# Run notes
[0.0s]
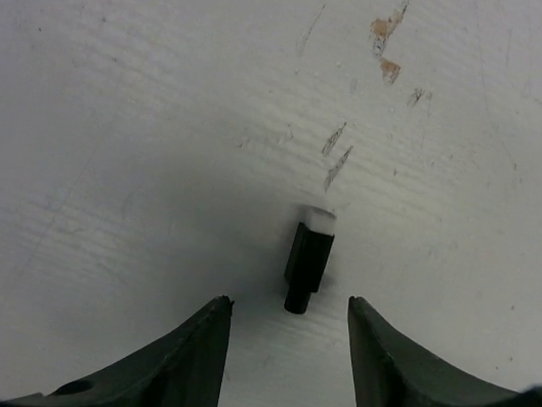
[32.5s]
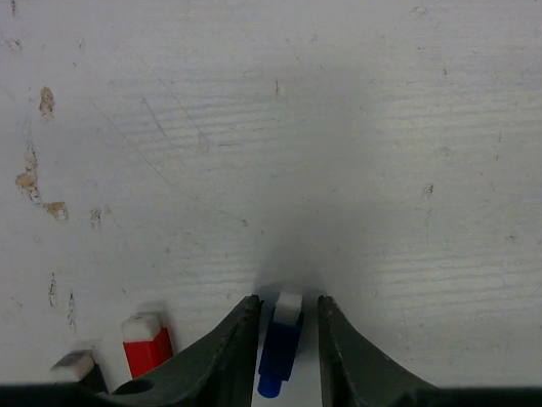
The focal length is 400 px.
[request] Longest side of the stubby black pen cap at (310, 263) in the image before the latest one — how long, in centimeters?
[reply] 4.0
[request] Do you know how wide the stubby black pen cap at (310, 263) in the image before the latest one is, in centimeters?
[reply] 1.4
